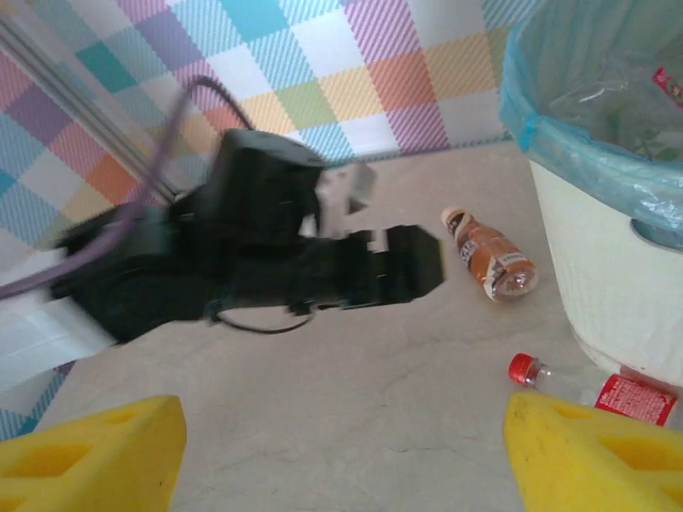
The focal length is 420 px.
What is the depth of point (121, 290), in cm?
24.0
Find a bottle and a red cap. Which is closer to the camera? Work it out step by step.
Bottle: pixel (492, 258), depth ≈ 46.1 cm
Red cap: pixel (523, 362), depth ≈ 41.1 cm
Compare the depths: 41.1 < 46.1
Closer to the camera: red cap
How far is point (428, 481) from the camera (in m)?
0.41
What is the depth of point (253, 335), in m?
0.63
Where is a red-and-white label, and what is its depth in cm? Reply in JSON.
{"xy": [624, 397], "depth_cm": 33.8}
